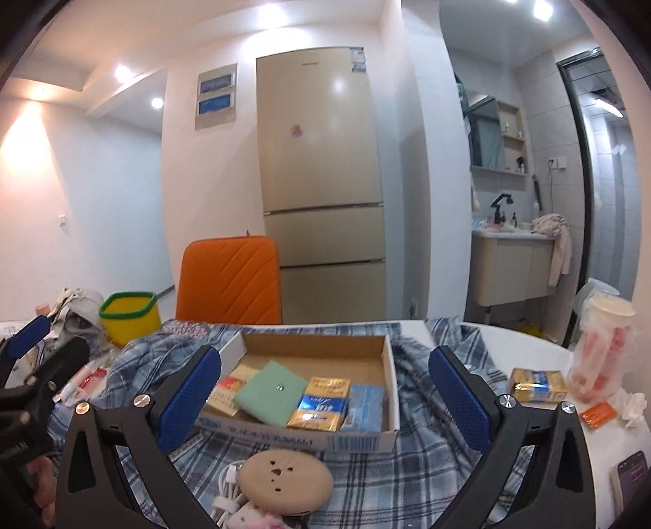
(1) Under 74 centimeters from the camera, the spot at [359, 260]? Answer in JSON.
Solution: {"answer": false}
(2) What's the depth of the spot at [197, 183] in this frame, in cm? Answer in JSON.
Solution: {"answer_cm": 147.7}
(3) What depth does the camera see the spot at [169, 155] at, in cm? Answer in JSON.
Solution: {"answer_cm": 141.5}
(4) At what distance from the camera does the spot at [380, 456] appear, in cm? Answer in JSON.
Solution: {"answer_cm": 19.6}
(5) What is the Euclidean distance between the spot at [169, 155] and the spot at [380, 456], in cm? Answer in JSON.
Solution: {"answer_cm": 200.3}
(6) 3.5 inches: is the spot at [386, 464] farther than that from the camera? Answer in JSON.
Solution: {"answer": true}
